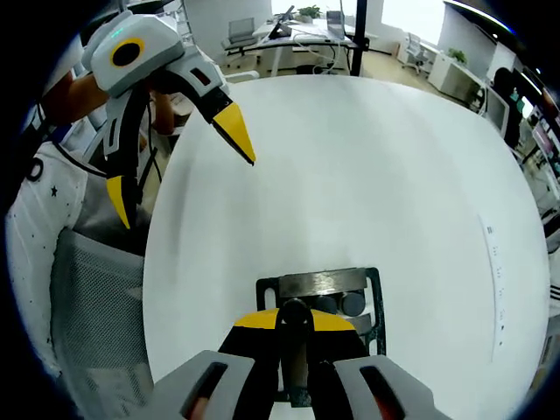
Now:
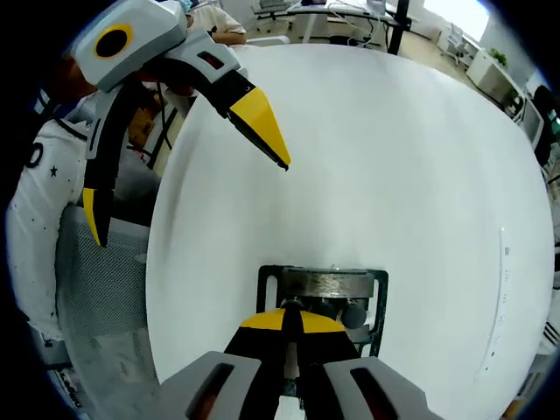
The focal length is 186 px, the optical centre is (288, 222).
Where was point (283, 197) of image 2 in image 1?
[270, 214]
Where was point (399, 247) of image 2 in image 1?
[384, 243]
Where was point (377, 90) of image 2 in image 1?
[344, 108]
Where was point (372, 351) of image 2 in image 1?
[379, 346]
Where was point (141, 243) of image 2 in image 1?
[135, 274]
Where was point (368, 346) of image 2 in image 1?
[374, 341]
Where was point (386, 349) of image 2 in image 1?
[393, 341]
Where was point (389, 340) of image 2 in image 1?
[394, 332]
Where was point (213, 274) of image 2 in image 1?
[211, 294]
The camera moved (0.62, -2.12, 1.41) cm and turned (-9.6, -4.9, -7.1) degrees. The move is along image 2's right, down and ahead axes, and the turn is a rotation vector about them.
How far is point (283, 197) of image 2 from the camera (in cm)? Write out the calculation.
Same point in image 1: (270, 214)
Lens distortion: small
Corrected for the turn = (270, 214) rotated by (9.6, 4.9, 7.1) degrees = (289, 181)
Disparity in y = 181 − 197 = -16 px
Pixels from centre = 181 − 222 = -41 px
Depth = (focal length × move down − pixels from centre × move ahead) ÷ disparity = (186 × (-2.12) − (-41) × 1.41) ÷ (-16) = (-394.32 − (-57.81)) ÷ (-16) = -336.51 ÷ (-16) = 21.0 cm
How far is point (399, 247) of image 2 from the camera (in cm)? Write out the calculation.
Same point in image 1: (384, 243)
Lens distortion: too large to triangulate
Estimated depth ≈ 18.2 cm
